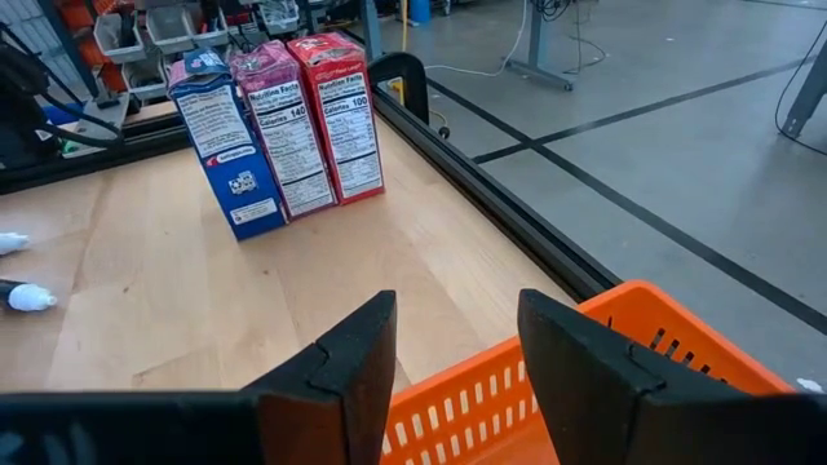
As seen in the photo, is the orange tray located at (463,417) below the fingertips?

Yes.

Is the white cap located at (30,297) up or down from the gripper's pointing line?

Move down.

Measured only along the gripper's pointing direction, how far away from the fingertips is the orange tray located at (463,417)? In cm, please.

3.9 cm from the fingertips.

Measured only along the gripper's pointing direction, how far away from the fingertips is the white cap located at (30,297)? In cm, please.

15.0 cm from the fingertips.

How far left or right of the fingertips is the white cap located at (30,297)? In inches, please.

About 10.7 in left, I think.

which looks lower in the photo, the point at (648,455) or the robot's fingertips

In the photo, the point at (648,455) appears lower than the robot's fingertips.

